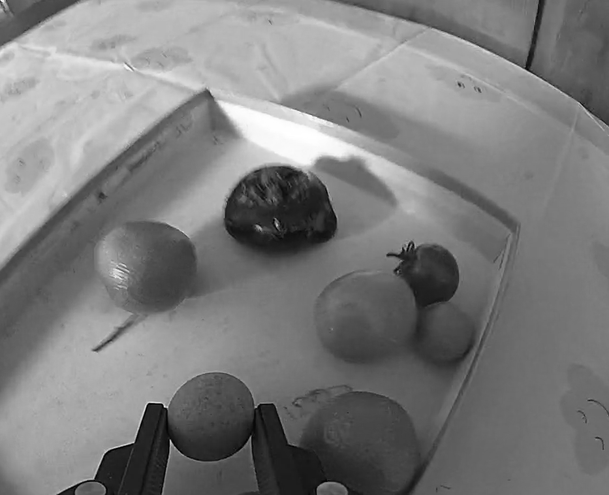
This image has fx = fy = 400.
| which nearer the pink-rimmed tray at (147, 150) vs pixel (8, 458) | Pixel (8, 458) |
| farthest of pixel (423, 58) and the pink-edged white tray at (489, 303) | Pixel (423, 58) |
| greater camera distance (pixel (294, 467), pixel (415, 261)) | Pixel (415, 261) |
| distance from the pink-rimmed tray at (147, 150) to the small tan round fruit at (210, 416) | 0.15 m |
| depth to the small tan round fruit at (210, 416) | 0.10 m |
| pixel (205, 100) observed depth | 0.22 m |
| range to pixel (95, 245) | 0.19 m |
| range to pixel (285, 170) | 0.18 m |
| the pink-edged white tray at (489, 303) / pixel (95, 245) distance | 0.19 m |
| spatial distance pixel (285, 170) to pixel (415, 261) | 0.07 m |
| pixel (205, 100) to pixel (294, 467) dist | 0.20 m |
